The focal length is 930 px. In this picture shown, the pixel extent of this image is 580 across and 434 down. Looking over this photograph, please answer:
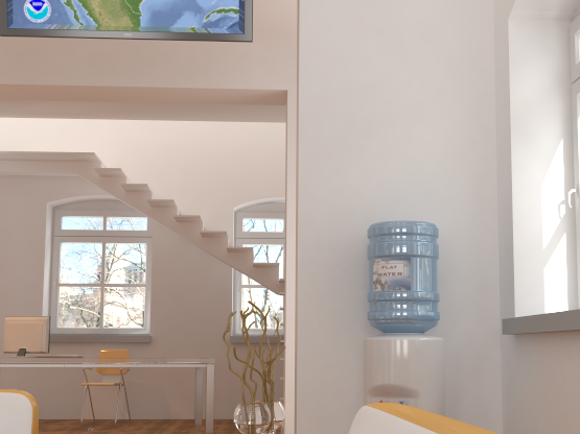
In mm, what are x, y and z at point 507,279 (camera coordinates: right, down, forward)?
(1167, 334, 4939)

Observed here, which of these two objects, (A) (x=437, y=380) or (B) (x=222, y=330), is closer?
(A) (x=437, y=380)

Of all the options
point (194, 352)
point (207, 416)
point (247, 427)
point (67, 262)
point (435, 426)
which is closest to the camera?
point (435, 426)

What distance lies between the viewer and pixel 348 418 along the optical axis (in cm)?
497

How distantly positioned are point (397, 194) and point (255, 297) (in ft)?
28.0

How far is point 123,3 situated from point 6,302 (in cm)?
703

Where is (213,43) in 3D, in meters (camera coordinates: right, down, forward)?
(-0.64, -1.45, 7.79)

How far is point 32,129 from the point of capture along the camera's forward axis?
11.7 m

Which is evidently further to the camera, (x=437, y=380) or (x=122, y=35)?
(x=122, y=35)

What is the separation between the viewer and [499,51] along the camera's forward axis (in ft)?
17.0

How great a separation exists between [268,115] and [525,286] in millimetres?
5774

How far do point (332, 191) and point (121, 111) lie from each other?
5430 millimetres

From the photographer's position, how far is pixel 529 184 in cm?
488

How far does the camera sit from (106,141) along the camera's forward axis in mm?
11661

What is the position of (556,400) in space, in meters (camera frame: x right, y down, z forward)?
(1.19, 0.82, 4.08)

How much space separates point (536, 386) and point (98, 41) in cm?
492

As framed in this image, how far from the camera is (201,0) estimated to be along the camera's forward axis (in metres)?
5.17

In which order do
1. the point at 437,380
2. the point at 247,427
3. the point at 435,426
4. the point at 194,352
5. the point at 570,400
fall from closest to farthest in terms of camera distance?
the point at 435,426 → the point at 570,400 → the point at 437,380 → the point at 247,427 → the point at 194,352

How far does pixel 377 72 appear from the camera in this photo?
526 centimetres

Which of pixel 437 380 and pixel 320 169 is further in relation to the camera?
pixel 320 169

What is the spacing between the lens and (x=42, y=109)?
10.0 metres

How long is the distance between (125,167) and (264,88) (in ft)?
14.1

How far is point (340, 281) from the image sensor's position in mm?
5082
